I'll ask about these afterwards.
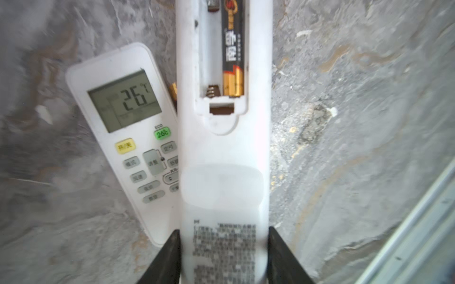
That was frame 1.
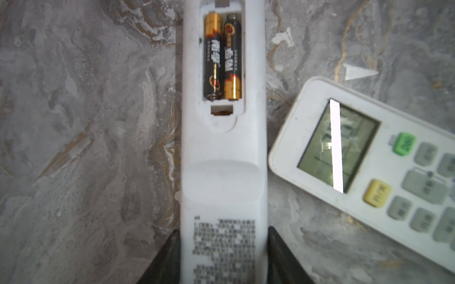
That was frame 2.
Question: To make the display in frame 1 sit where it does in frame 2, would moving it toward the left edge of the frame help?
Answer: no

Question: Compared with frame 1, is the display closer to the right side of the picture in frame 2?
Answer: yes

